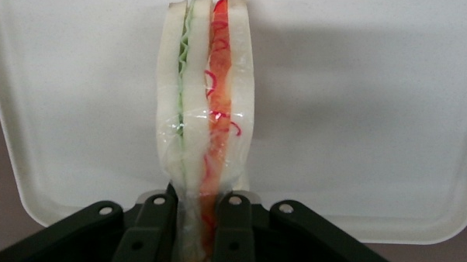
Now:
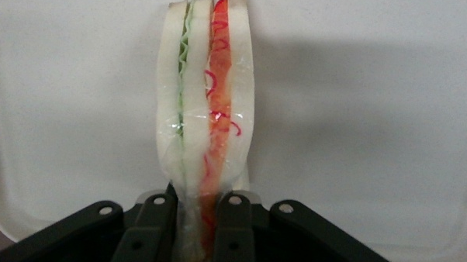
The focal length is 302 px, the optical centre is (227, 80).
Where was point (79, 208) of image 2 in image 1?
[101, 194]
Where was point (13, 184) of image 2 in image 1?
[39, 174]
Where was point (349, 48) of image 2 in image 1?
[346, 38]
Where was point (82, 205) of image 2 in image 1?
[104, 191]
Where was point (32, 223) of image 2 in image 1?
[58, 210]
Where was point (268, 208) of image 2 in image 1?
on the gripper
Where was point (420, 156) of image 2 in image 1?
[414, 136]
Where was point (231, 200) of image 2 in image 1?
on the gripper
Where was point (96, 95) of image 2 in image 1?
[114, 90]
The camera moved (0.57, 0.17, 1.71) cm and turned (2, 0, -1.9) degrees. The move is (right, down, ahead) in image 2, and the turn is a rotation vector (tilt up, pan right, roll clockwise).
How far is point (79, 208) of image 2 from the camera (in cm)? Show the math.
In image 1: (101, 194)
Lens distortion: small
With the camera's turn undone = (101, 194) rotated by (-2, 0, 1.9) degrees = (95, 202)
Disparity in x = 95 − 79 = 16 px
Pixels from centre = 95 − 227 = -132 px
Depth = (focal length × move right − pixels from centre × move ahead) / disparity = (302 × 0.57 − (-132) × 1.71) / 16 = (172.14 − (-225.72)) / 16 = 397.86 / 16 = 24.9 cm
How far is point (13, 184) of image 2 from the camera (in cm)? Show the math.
In image 1: (39, 174)
Lens distortion: small
With the camera's turn undone = (39, 174) rotated by (-2, 0, 1.9) degrees = (34, 179)
Disparity in x = 34 − 13 = 21 px
Pixels from centre = 34 − 227 = -193 px
Depth = (focal length × move right − pixels from centre × move ahead) / disparity = (302 × 0.57 − (-193) × 1.71) / 21 = (172.14 − (-330.03)) / 21 = 502.17 / 21 = 23.9 cm
